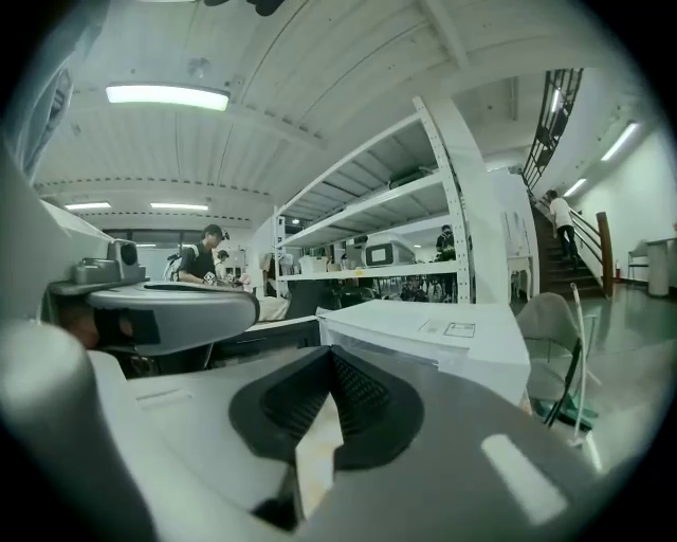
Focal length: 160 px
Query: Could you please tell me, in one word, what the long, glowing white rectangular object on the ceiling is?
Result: Light
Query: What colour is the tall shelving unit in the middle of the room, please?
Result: It is white.
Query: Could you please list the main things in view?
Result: A metal shelving unit, a staircase, a folding chair, ceiling lights, several people and some grey equipment are in view.
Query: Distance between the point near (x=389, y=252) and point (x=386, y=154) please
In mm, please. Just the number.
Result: 732
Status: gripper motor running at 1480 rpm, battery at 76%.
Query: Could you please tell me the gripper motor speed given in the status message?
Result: 1480 rpm
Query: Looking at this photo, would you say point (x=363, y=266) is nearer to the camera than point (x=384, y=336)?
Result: nope
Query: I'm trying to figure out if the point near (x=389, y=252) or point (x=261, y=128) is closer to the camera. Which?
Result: point near (x=389, y=252)
